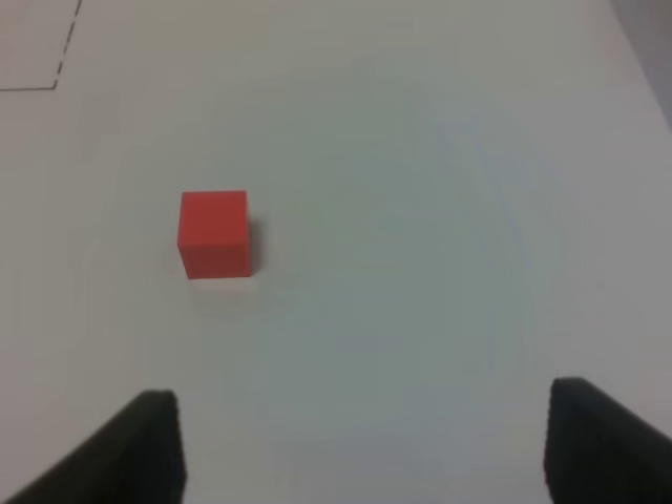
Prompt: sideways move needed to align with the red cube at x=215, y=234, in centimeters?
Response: left 7.5

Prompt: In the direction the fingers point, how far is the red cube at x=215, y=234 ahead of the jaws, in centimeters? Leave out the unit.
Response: 25.8

